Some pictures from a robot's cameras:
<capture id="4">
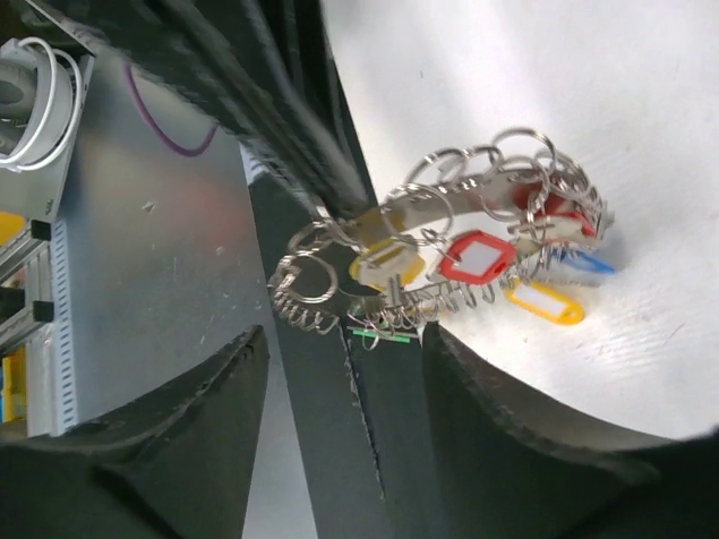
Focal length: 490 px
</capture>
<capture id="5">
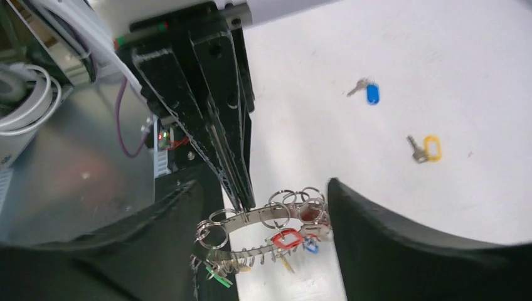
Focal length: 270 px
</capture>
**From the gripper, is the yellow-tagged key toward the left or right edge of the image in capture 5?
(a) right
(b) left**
a

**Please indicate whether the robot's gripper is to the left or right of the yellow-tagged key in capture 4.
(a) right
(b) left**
b

